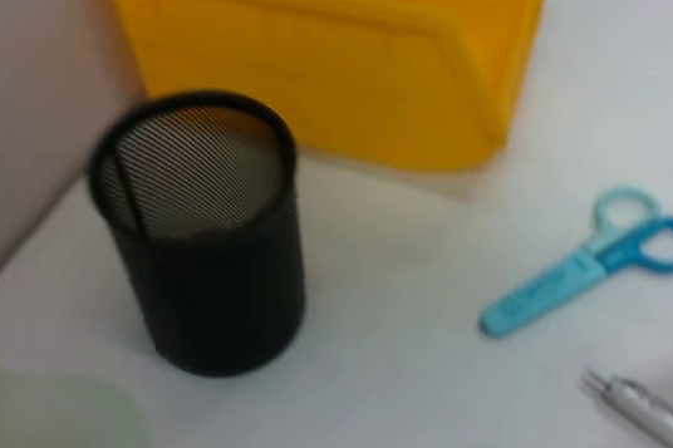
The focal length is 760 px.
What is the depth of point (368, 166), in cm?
43.9
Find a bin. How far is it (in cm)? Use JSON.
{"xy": [329, 16], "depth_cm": 35.8}
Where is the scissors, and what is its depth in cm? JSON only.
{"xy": [580, 272], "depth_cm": 37.6}
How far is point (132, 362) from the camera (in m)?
0.36
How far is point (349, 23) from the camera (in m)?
0.36
